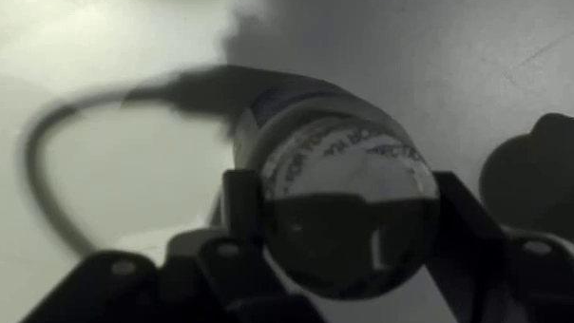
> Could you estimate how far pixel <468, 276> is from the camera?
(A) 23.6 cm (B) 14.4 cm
(B)
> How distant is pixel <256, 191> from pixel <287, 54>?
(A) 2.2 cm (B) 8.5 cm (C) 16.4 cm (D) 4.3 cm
(B)
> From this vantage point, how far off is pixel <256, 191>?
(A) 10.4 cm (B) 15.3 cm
(B)
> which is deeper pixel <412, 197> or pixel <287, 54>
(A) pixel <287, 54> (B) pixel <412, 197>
(A)
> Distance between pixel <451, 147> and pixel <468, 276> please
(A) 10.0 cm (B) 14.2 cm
(A)
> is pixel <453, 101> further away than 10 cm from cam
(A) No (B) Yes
(B)
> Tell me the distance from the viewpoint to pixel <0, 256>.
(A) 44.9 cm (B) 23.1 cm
(B)
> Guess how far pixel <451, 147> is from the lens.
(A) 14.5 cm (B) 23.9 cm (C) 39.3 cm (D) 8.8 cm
(B)
